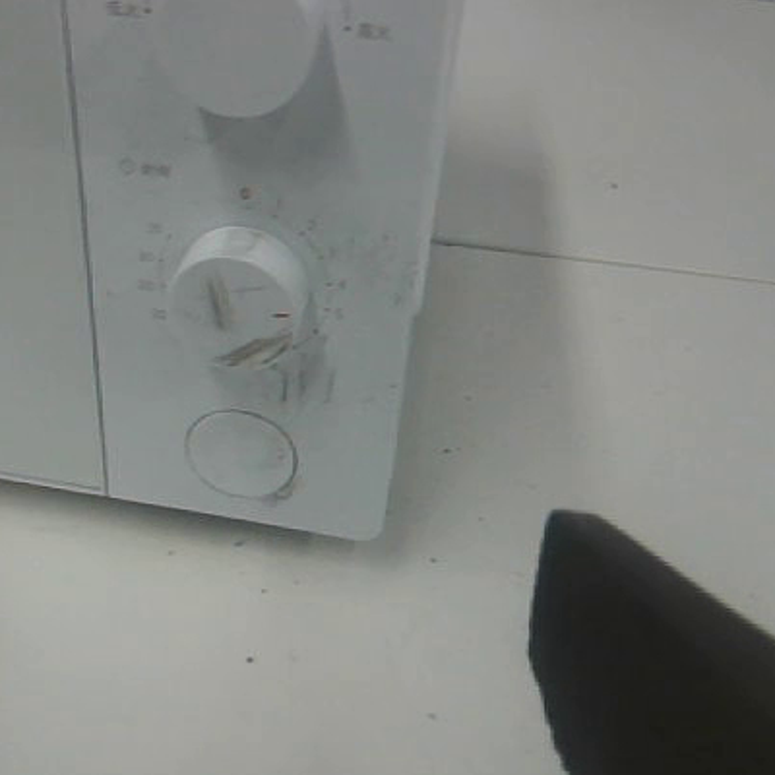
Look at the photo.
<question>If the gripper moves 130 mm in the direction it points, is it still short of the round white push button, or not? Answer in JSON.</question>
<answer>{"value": true}</answer>
